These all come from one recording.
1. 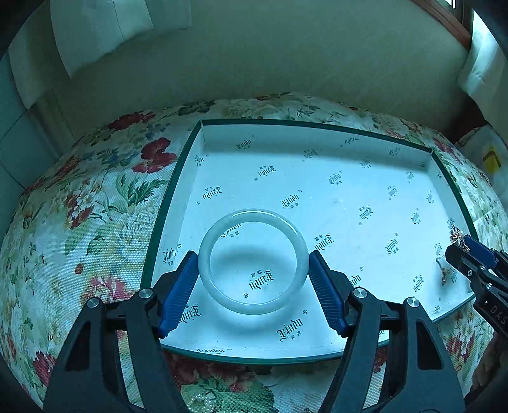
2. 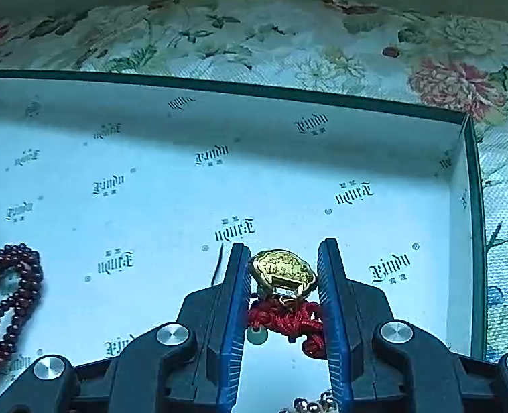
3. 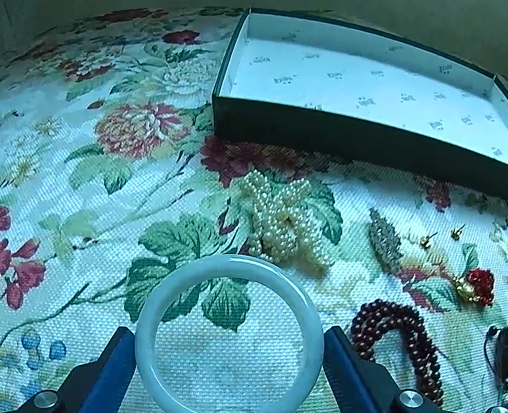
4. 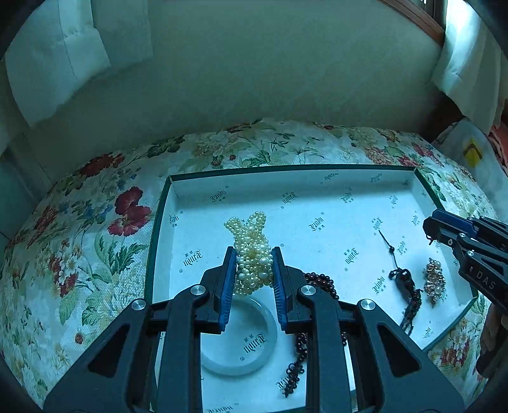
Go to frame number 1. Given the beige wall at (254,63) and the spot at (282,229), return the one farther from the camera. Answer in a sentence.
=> Checking the beige wall at (254,63) against the spot at (282,229), the farther from the camera turns out to be the beige wall at (254,63).
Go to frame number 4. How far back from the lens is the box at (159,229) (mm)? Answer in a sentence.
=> In camera coordinates, the box at (159,229) has a depth of 156 mm.
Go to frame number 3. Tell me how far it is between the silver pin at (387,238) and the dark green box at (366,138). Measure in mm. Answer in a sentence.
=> The distance separating the silver pin at (387,238) and the dark green box at (366,138) is roughly 73 mm.
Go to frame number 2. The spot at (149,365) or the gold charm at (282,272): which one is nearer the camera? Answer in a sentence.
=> The spot at (149,365) and the gold charm at (282,272) differ in depth, and the closer of them is the spot at (149,365).
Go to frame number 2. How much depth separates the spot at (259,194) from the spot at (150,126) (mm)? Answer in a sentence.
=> The spot at (150,126) is more remote from the camera than the spot at (259,194) by 33 mm.
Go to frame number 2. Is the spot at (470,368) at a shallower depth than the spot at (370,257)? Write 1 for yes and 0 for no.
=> 1
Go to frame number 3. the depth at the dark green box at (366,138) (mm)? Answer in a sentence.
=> In camera coordinates, the dark green box at (366,138) has a depth of 216 mm.
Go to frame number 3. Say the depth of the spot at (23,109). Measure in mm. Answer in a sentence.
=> The spot at (23,109) lies at roughly 256 mm from the camera.
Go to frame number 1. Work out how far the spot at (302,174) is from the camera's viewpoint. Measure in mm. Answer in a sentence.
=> Looking through the camera, the spot at (302,174) is about 198 mm away.
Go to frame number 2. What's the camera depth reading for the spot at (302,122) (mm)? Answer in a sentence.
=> From the lens, the spot at (302,122) is about 208 mm away.
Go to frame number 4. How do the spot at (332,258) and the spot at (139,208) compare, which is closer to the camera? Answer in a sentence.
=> Measured from the camera, the closer of the spot at (332,258) and the spot at (139,208) is the spot at (332,258).
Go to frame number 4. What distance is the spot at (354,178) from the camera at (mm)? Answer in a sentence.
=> The distance from the camera to the spot at (354,178) is 218 mm.
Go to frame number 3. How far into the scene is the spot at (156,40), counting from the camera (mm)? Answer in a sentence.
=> Measured from the camera, the spot at (156,40) is 390 mm away.
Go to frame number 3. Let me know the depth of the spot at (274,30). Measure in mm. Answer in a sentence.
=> Along the camera's viewing axis, the spot at (274,30) is 357 mm out.
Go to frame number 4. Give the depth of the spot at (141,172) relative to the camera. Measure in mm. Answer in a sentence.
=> By my estimate, the spot at (141,172) is 276 mm from the camera.
